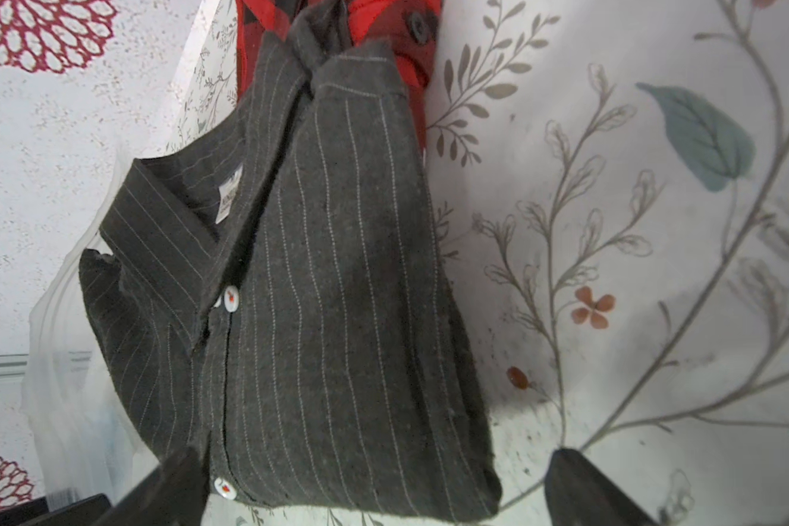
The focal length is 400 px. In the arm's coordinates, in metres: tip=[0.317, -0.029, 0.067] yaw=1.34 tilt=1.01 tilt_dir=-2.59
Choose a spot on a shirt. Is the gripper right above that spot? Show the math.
Shirt: at (276, 319)
Where the gripper would land: (443, 453)
Gap right in the picture ≈ -0.064 m
Gap up in the picture ≈ 0.034 m
Picture right, in the arm's axes = (cos(yaw), sin(yaw)) = (cos(1.34), sin(1.34)) = (0.229, 0.973)
Picture up, in the arm's axes = (-sin(yaw), cos(yaw)) = (-0.973, 0.229)
Move = gap right · picture right + gap up · picture up = -0.064 · (0.229, 0.973) + 0.034 · (-0.973, 0.229) = (-0.048, -0.054) m
Target = tip + move = (0.317, -0.029) + (-0.048, -0.054) = (0.269, -0.083) m
Length of the move = √((-0.048)² + (-0.054)²) = 0.072 m
Lined up (within 0.02 m)? 0.072 ≥ 0.02, so no
